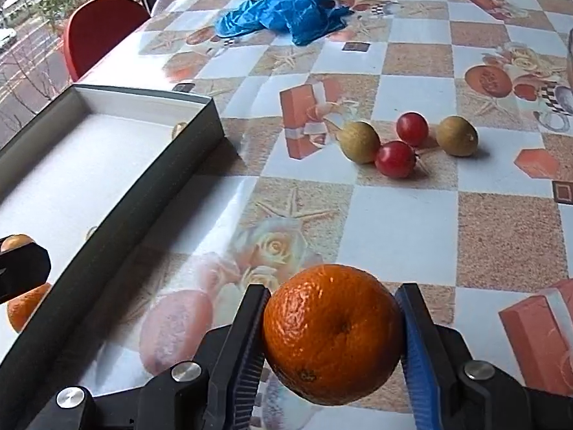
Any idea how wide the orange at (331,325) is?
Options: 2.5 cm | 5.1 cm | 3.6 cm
3.6 cm
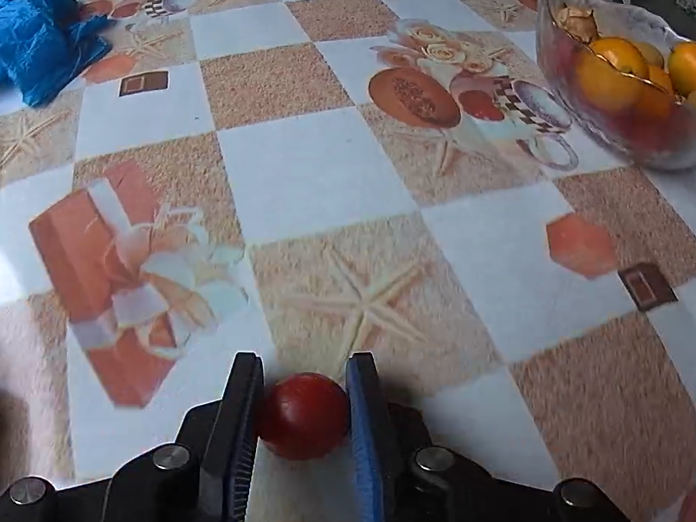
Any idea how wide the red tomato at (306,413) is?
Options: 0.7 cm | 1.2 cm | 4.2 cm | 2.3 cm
2.3 cm
